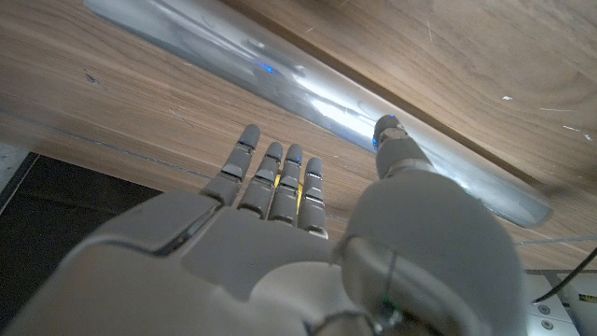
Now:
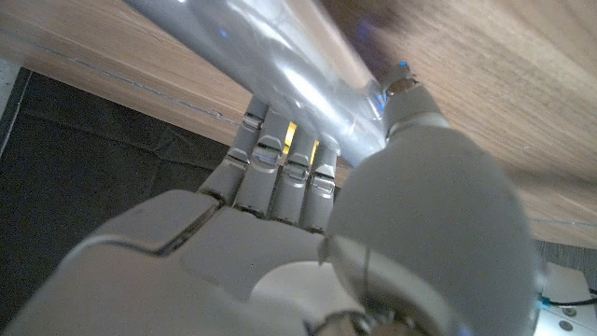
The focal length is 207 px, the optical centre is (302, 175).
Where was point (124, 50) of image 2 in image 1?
[155, 133]
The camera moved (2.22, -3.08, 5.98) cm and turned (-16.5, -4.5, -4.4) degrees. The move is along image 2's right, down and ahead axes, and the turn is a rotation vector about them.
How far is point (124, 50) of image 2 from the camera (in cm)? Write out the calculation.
Match in image 1: (155, 133)
Lens distortion: small, but non-square pixels can throw off triangulation
Depth ~ 27.1 cm
